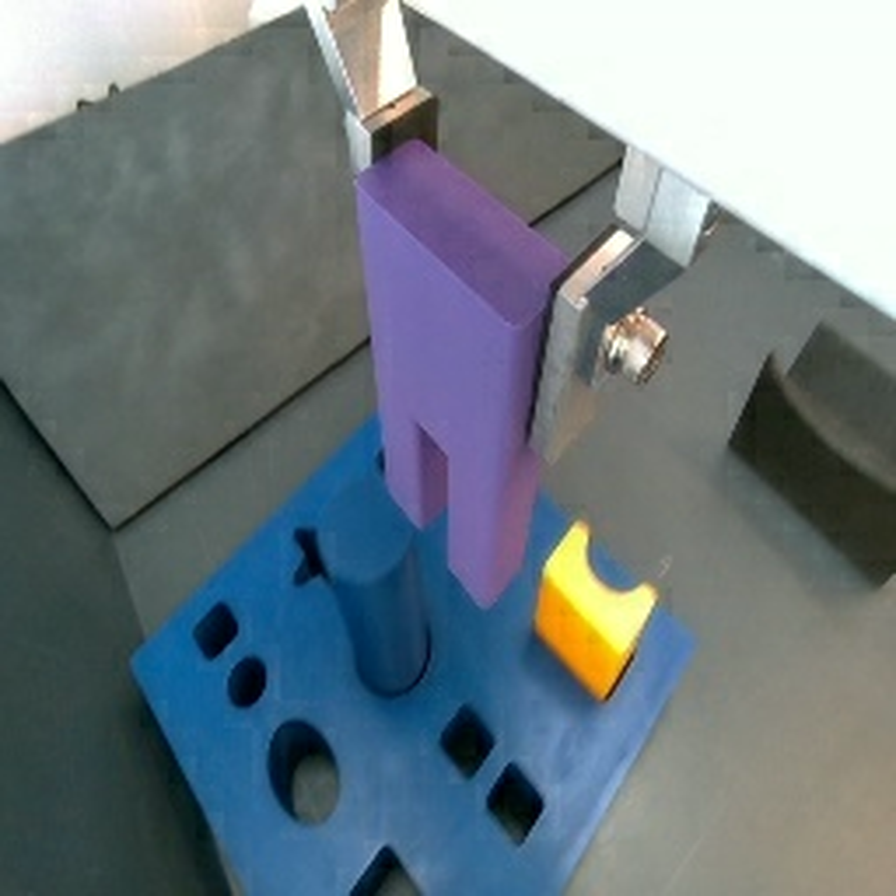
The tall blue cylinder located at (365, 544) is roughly 35 millimeters across.
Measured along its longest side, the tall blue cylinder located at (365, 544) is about 102 millimeters.
